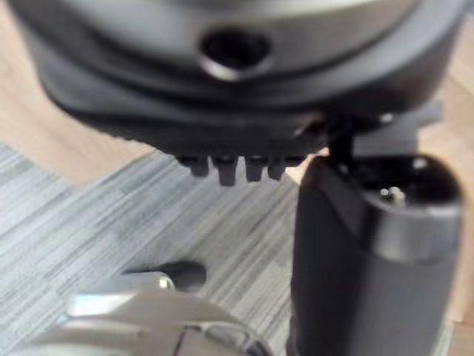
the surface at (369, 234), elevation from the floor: 0.520 m
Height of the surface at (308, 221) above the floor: 0.509 m
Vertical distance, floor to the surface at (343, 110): 0.529 m
